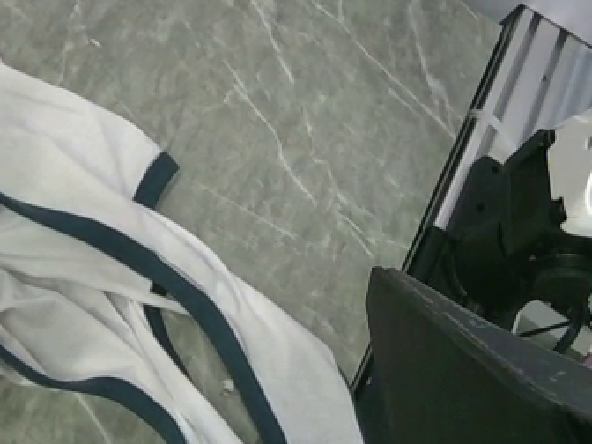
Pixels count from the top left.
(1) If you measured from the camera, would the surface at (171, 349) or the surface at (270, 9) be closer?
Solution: the surface at (171, 349)
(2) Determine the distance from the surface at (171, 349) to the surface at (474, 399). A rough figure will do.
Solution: 349 mm
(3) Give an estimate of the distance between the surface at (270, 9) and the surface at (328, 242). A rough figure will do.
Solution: 206 mm
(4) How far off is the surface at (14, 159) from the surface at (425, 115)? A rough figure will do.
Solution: 341 mm
